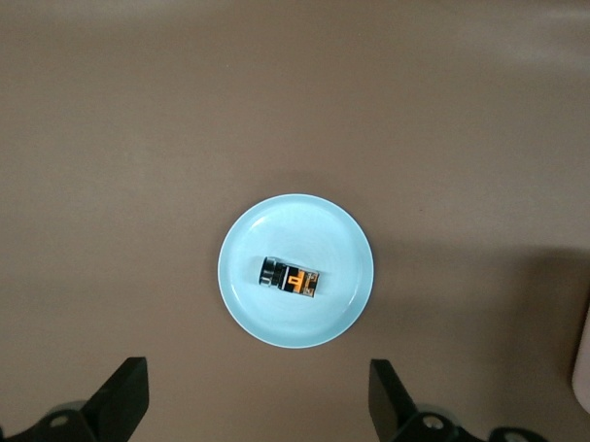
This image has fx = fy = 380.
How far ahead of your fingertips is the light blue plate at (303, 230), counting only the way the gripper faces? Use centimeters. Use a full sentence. The forward distance from the fingertips along the tool axis to the light blue plate at (303, 230) is 30.2 cm.
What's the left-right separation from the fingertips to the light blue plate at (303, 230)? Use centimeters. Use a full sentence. Compared with the fingertips, the light blue plate at (303, 230) sits off to the side by 3.6 cm to the right.
